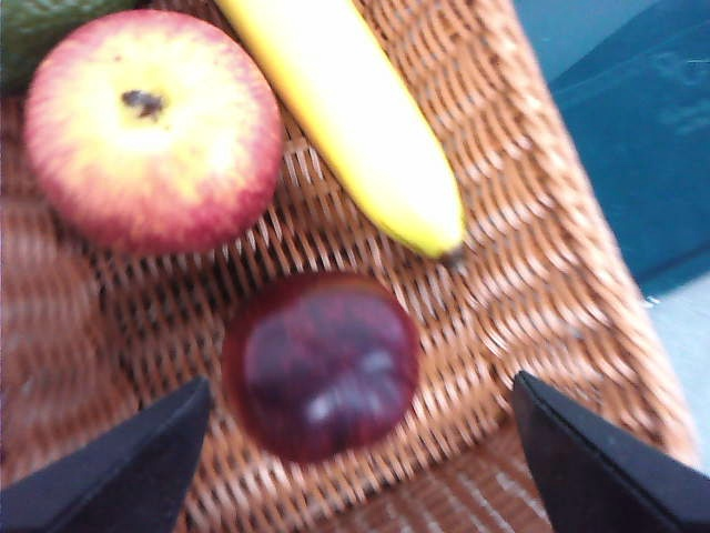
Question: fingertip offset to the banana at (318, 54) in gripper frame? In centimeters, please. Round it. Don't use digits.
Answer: left: two centimetres, up: eight centimetres, forward: seven centimetres

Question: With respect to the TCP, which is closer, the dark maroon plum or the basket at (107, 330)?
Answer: the dark maroon plum

